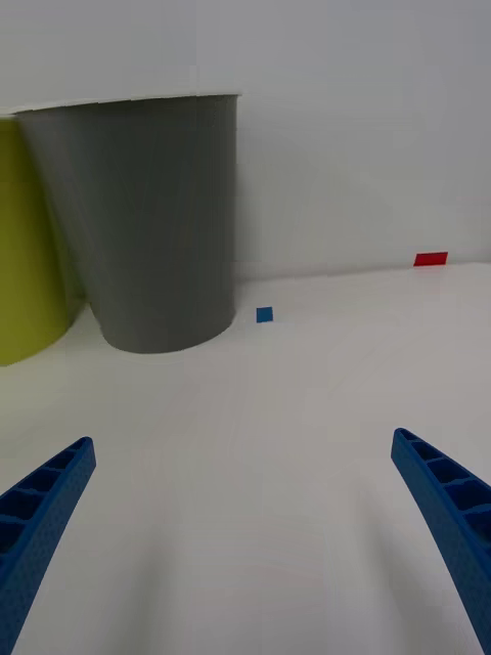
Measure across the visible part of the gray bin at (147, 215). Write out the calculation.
True span ≈ 22.8 cm
Edge pixels: (126, 101), (143, 352)
Apparent span = sqrt((143 - 126)^2 + (352 - 101)^2) = 252 px
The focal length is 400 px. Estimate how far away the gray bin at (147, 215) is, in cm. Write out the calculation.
Distance from the camera = focal length * true span / apparent span = 400 * 22.8 / 252 = 36.2 cm
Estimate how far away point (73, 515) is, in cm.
24.9
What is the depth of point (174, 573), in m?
0.211
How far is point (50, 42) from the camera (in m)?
0.423
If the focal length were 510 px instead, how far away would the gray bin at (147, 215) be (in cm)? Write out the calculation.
Distance from the camera = focal length * true span / apparent span = 510 * 22.8 / 252 = 46.1 cm
